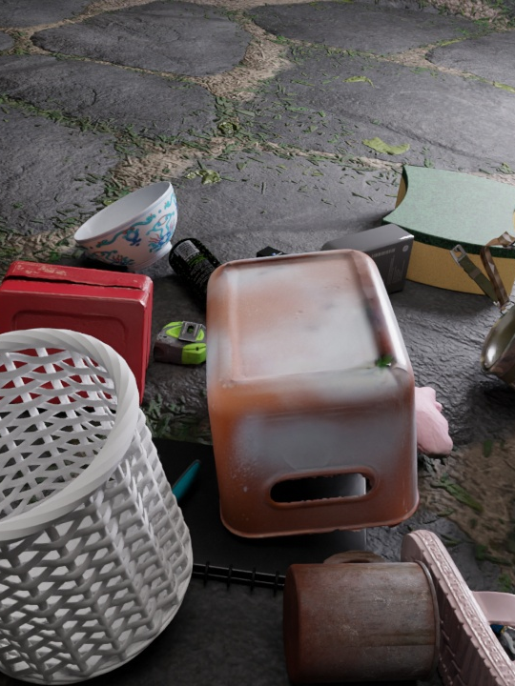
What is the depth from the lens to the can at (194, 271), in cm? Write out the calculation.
Edges: (170, 251), (206, 296)
Actual span parallel to the image plane ≈ 7.4 cm
Apparent span = √((206 - 170)² + (296 - 251)²) = 58 px
Focal length ≈ 880 px
Depth = focal length · actual span / apparent span = 880 · 7.4 / 58 = 112.3 cm
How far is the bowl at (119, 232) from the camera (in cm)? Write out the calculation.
Edges: (77, 245), (174, 188)
Actual span parallel to the image plane ≈ 14.7 cm
Apparent span = √((174 - 77)² + (245 - 188)²) = 113 px
Depth = focal length · actual span / apparent span = 880 · 14.7 / 113 = 114.5 cm
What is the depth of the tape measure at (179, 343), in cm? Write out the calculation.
Edges: (153, 343), (205, 343)
Actual span parallel to the image plane ≈ 6.0 cm
Apparent span = 205 - 153 = 52 px
Depth = focal length · actual span / apparent span = 880 · 6.0 / 52 = 101.5 cm
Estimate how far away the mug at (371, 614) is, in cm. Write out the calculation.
Edges: (283, 622), (439, 622)
Actual span parallel to the image plane ≈ 12.2 cm
Apparent span = 439 - 283 = 156 px
Depth = focal length · actual span / apparent span = 880 · 12.2 / 156 = 68.8 cm
